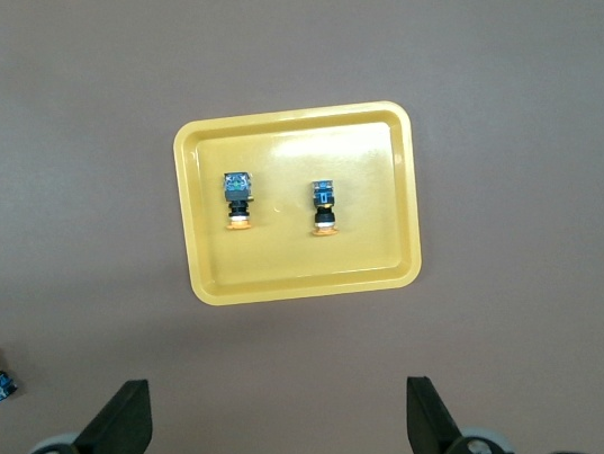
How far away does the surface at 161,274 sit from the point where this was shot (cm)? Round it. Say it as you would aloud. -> Sixty-six centimetres
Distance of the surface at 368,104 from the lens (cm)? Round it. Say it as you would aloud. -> Sixty centimetres
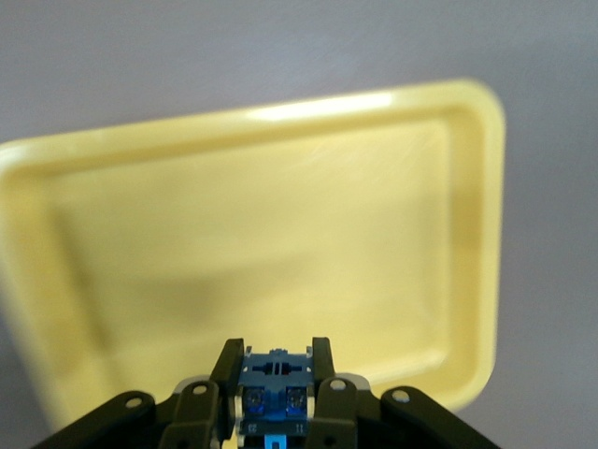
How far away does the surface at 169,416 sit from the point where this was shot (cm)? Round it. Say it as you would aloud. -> Eleven centimetres
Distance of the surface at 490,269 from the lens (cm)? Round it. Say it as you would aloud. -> Twenty-seven centimetres
